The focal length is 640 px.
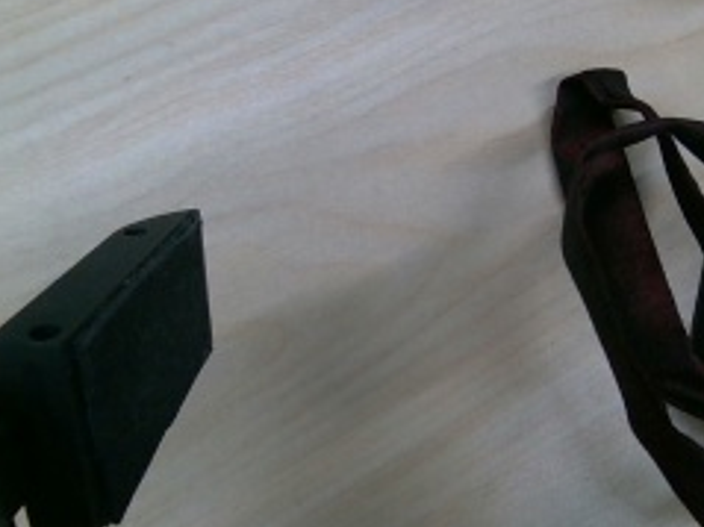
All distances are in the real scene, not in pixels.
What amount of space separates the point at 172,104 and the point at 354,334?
0.200ft

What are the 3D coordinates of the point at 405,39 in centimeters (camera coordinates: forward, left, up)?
(13.6, -1.2, 4.8)

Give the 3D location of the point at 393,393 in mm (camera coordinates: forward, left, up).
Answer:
(131, -9, -26)

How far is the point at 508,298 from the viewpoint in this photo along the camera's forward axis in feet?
0.434

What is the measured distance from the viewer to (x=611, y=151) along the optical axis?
0.428 ft

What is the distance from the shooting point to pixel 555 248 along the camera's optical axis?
13.3 cm

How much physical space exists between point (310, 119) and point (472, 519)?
8.9 centimetres

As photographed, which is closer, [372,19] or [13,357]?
[13,357]

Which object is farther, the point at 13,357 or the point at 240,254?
the point at 240,254

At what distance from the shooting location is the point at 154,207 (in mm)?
134

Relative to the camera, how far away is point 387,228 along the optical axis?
134 mm

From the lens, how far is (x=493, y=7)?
0.448 ft

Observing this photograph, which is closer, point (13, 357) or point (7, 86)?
point (13, 357)

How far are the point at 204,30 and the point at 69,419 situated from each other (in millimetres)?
93

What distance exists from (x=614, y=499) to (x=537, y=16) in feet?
0.344

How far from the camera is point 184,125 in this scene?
135mm

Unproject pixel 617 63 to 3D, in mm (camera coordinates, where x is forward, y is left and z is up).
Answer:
(135, -59, 44)

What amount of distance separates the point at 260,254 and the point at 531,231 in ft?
0.187

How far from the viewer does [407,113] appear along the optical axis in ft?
0.443

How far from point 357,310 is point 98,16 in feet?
0.269

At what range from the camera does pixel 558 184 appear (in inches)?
5.27
